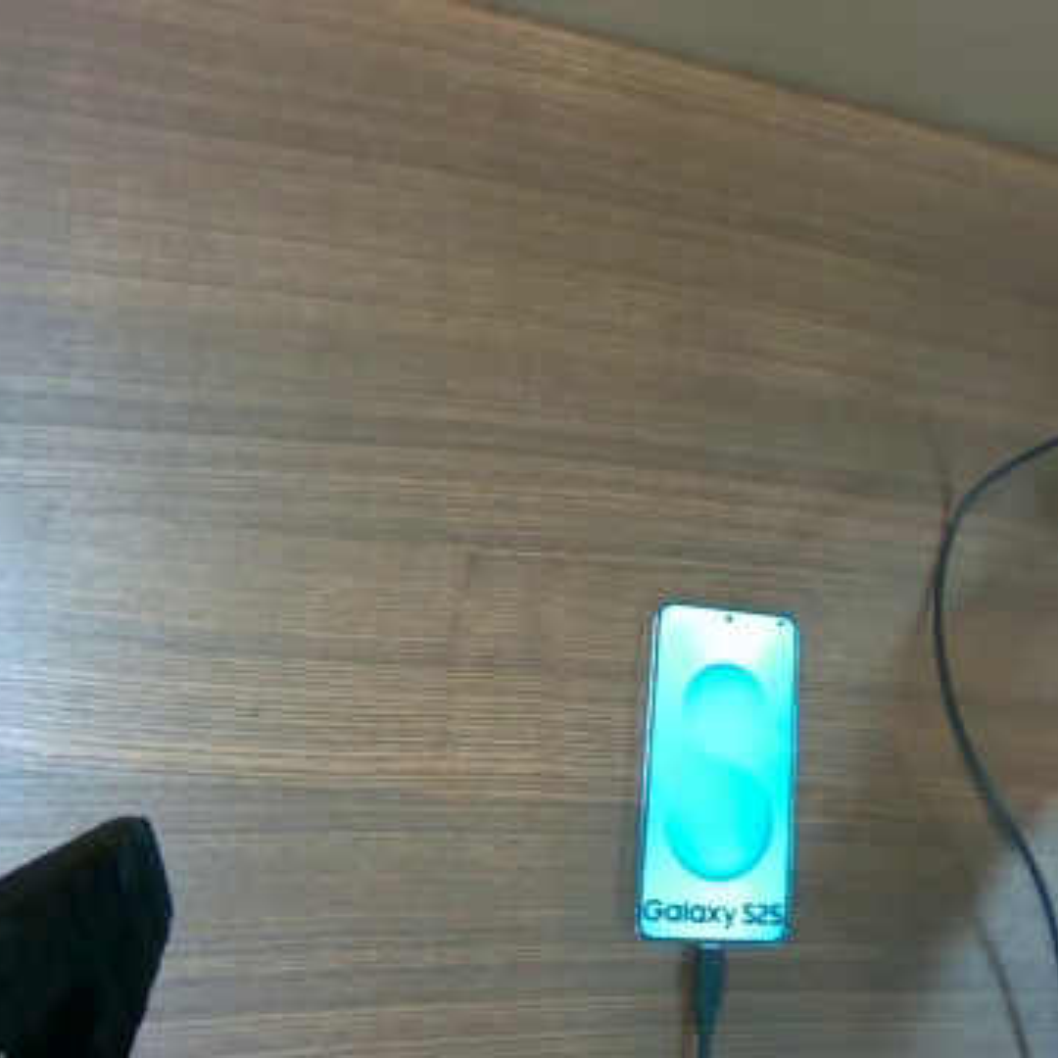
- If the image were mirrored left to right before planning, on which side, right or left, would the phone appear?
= left
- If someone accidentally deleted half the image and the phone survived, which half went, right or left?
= left
